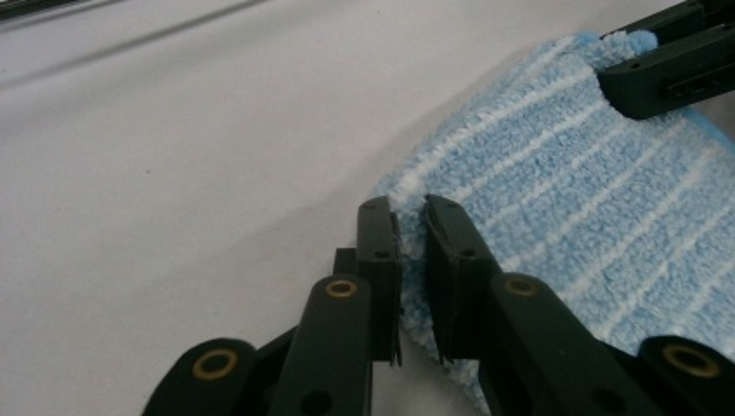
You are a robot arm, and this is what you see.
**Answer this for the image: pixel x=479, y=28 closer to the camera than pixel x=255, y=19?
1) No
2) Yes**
1) No

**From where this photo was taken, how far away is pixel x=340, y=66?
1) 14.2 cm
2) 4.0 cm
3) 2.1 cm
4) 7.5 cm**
1) 14.2 cm

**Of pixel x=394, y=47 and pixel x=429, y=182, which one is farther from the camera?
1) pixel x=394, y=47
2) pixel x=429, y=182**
1) pixel x=394, y=47

